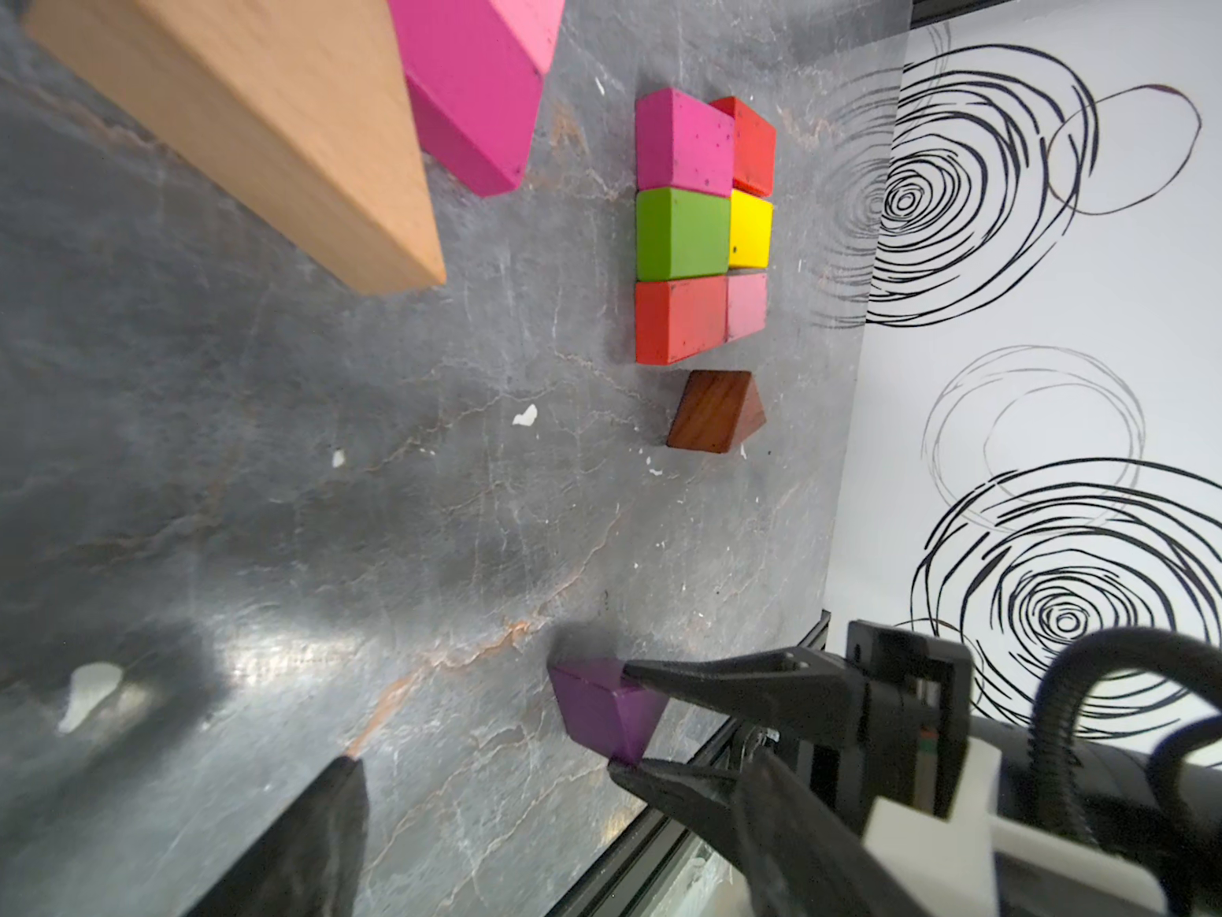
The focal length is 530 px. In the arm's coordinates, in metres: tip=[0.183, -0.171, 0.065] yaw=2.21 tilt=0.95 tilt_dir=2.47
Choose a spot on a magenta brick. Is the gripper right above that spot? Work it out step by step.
Magenta brick: at (683, 132)
Where the gripper would land: (359, 664)
Gap right in the image: about 0.138 m
Gap up in the image: about 0.137 m
Image right, in the arm's axes = (cos(yaw), sin(yaw)) = (cos(2.21), sin(2.21)) = (-0.597, 0.803)
Image up, in the arm's axes = (-sin(yaw), cos(yaw)) = (-0.803, -0.597)
Move = gap right * image right + gap up * image up = 0.138 * (-0.597, 0.803) + 0.137 * (-0.803, -0.597) = (-0.192, 0.029) m
Goal = tip + move = (0.183, -0.171) + (-0.192, 0.029) = (-0.009, -0.142) m
Distance to move = sqrt((-0.192)^2 + 0.029^2) = 0.194 m
Lined up (within 0.02 m)? 0.194 >= 0.02, so no
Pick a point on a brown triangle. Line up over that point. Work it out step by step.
Brown triangle: at (720, 415)
Where the gripper would land: (359, 664)
Gap right in the image: about 0.175 m
Gap up in the image: about 0.037 m
Image right, in the arm's axes = (cos(yaw), sin(yaw)) = (cos(2.21), sin(2.21)) = (-0.597, 0.803)
Image up, in the arm's axes = (-sin(yaw), cos(yaw)) = (-0.803, -0.597)
Move = gap right * image right + gap up * image up = 0.175 * (-0.597, 0.803) + 0.037 * (-0.803, -0.597) = (-0.134, 0.118) m
Goal = tip + move = (0.183, -0.171) + (-0.134, 0.118) = (0.049, -0.053) m
Distance to move = sqrt((-0.134)^2 + 0.118^2) = 0.179 m
Lined up to begin with (within 0.02 m)? 0.179 >= 0.02, so no
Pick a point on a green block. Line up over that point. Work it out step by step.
Green block: at (683, 221)
Where the gripper would land: (359, 664)
Gap right in the image: about 0.140 m
Gap up in the image: about 0.110 m
Image right, in the arm's axes = (cos(yaw), sin(yaw)) = (cos(2.21), sin(2.21)) = (-0.597, 0.803)
Image up, in the arm's axes = (-sin(yaw), cos(yaw)) = (-0.803, -0.597)
Move = gap right * image right + gap up * image up = 0.140 * (-0.597, 0.803) + 0.110 * (-0.803, -0.597) = (-0.172, 0.047) m
Goal = tip + move = (0.183, -0.171) + (-0.172, 0.047) = (0.011, -0.124) m
Distance to move = sqrt((-0.172)^2 + 0.047^2) = 0.178 m
Lined up to begin with (within 0.02 m)? 0.178 >= 0.02, so no
